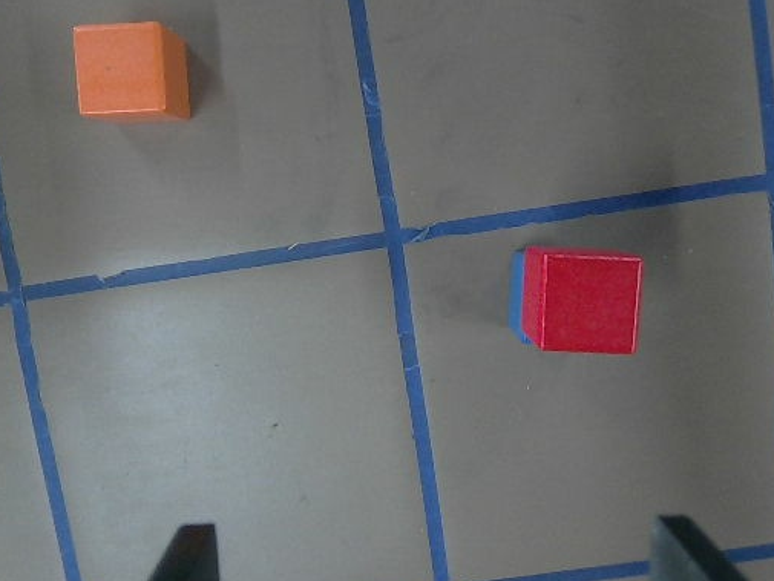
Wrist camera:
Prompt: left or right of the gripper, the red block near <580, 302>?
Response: Right

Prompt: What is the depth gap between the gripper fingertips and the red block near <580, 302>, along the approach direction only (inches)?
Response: Around 8.1 inches

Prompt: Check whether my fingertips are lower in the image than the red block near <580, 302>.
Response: Yes

